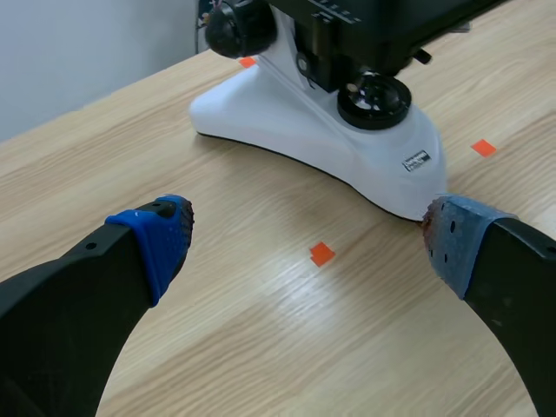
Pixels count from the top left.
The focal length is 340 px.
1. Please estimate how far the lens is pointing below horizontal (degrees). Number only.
54
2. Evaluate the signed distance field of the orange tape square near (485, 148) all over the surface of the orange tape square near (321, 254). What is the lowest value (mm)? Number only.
195
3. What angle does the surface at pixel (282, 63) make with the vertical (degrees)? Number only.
2
